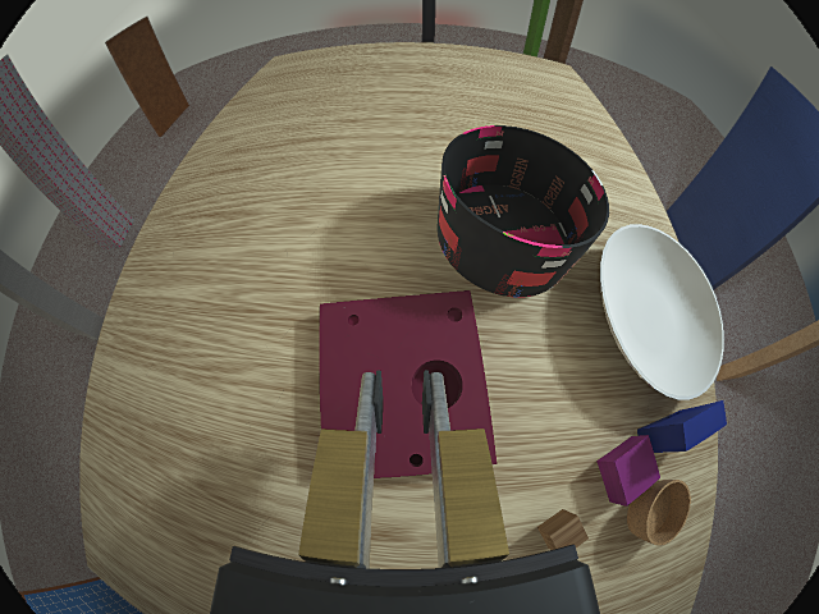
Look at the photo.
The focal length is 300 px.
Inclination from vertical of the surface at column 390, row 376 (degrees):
90
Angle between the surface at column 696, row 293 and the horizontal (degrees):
46
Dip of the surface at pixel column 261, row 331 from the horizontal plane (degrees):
0
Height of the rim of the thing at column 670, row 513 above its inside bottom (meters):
0.023
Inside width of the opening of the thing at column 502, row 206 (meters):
0.134
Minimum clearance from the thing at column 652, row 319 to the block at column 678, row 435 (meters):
0.010
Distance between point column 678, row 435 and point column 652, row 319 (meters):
0.128
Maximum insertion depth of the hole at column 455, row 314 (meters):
0.005
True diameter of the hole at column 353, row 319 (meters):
0.009
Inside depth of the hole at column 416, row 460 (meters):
0.012
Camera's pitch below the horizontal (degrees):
67
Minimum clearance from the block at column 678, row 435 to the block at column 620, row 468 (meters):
0.005
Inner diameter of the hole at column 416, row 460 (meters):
0.009
